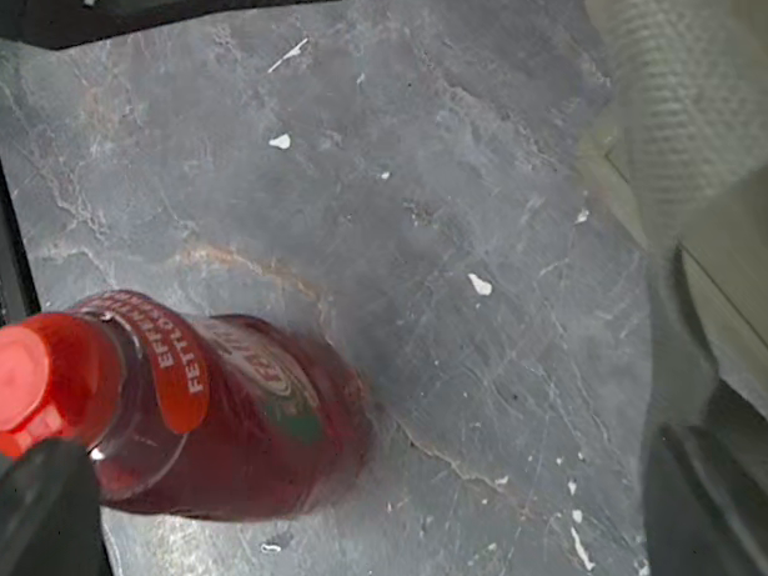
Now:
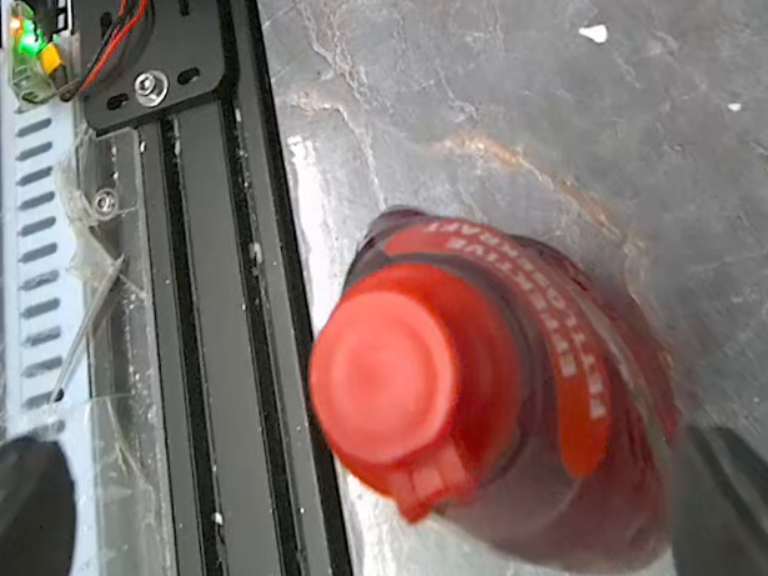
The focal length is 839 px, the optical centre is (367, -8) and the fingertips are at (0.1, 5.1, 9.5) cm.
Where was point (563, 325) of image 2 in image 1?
[166, 337]
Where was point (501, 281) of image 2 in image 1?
[119, 317]
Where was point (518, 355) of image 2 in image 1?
[121, 356]
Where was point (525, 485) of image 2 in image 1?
[143, 442]
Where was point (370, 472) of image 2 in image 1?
[7, 439]
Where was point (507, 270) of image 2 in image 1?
[127, 311]
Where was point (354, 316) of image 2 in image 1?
out of view
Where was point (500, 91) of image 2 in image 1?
[213, 204]
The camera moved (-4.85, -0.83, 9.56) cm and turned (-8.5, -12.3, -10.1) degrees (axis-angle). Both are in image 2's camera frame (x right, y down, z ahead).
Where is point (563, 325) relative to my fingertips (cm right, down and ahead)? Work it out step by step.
Match in image 1: (166, 337)
Lens distortion: small
Without the rotation = (166, 337) rotated by (8.5, 12.3, 10.1) degrees = (312, 169)
Disparity in x = 312 − 563 = -251 px
Pixels from centre = 312 − 367 = -55 px
Depth = (focal length × move right − pixels from centre × move ahead) / disparity = (839 × (-4.85) − (-55) × 9.56) / (-251) = (-4069.15 − (-525.8)) / (-251) = -3543.35 / (-251) = 14.1 cm
Right of the camera ≈ 3.3 cm
Down from the camera ≈ 5.2 cm
Offset = (right, down, depth) − fingertips = (3.3, 5.2, 14.1) − (0.1, 5.1, 9.5) = (3.2, 0.1, 4.6) cm
Would closing now pinch that exact spot? no
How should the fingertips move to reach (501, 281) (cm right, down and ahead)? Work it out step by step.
Match in image 1: (119, 317)
Lens distortion: small
Without the rotation = (119, 317) rotated by (8.5, 12.3, 10.1) degrees = (274, 142)
Disparity in x = 274 − 501 = -227 px
Pixels from centre = 274 − 367 = -93 px
Depth = (focal length × move right − pixels from centre × move ahead) / disparity = (839 × (-4.85) − (-93) × 9.56) / (-227) = (-4069.15 − (-889.08)) / (-227) = -3180.07 / (-227) = 14.0 cm
Right of the camera ≈ 2.2 cm
Down from the camera ≈ 4.5 cm
Offset = (right, down, depth) − fingertips = (2.2, 4.5, 14.0) − (0.1, 5.1, 9.5) = (2.1, -0.6, 4.5) cm
Would closing now pinch that exact spot? no
